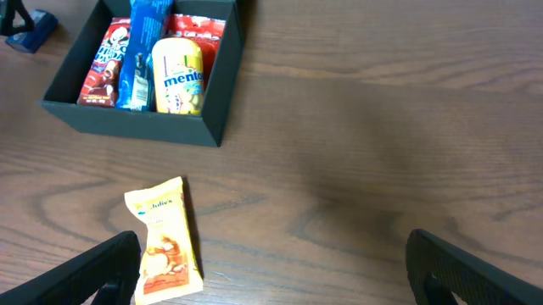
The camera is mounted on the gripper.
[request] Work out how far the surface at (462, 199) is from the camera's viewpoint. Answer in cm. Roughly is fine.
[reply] ~31 centimeters
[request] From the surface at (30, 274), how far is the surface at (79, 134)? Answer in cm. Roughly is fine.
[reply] ~18 centimeters
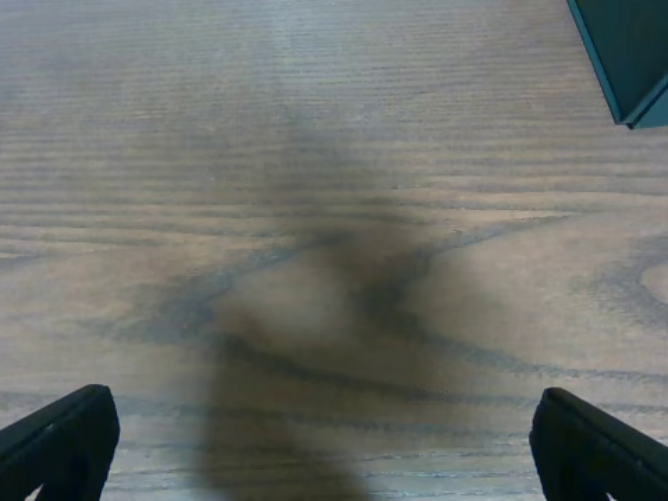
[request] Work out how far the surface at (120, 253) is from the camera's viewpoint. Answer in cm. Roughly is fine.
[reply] ~21 centimeters
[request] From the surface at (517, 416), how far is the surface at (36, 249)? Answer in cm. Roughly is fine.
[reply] ~23 centimeters
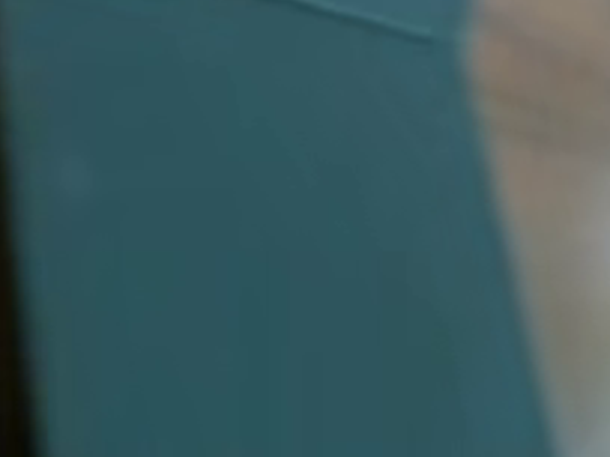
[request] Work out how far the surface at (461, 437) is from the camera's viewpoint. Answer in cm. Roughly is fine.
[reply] ~30 centimeters
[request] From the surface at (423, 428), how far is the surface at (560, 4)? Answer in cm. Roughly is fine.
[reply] ~20 centimeters
